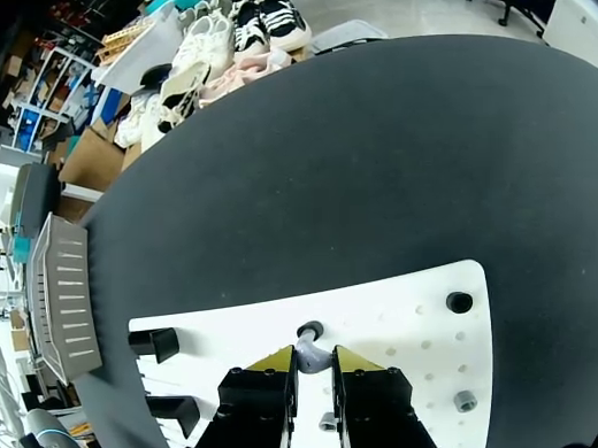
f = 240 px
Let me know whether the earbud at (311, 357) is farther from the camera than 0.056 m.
Yep
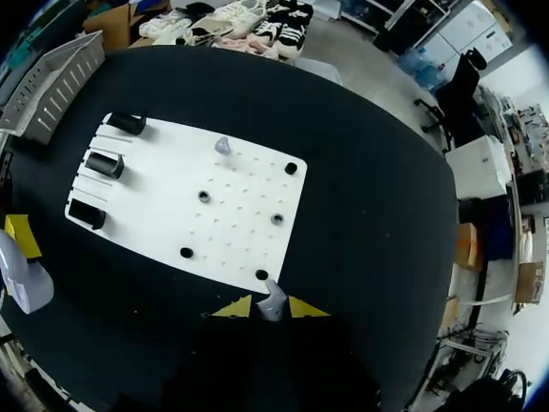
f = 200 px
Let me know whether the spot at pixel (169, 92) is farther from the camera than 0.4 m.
Nope
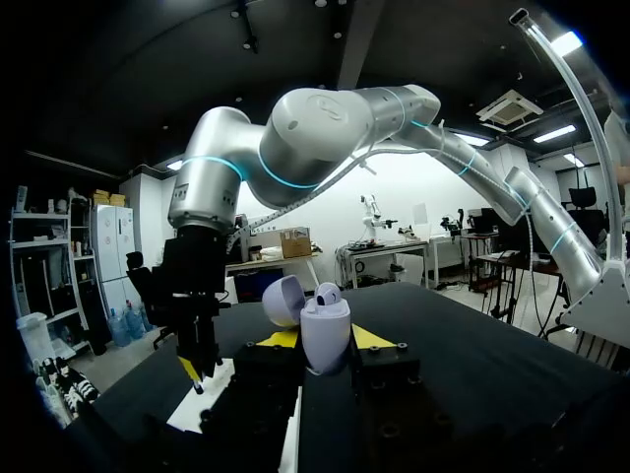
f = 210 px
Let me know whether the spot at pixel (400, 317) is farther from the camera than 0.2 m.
Yep
